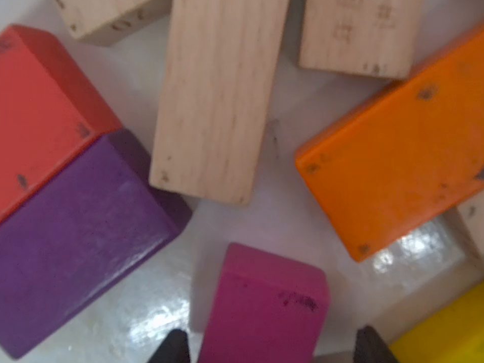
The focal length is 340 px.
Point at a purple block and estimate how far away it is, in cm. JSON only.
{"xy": [95, 222], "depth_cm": 8.4}
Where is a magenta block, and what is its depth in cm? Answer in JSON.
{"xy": [266, 321], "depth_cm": 8.3}
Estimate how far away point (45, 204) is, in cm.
8.4
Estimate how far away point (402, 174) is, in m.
0.079
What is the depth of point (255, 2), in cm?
7.3
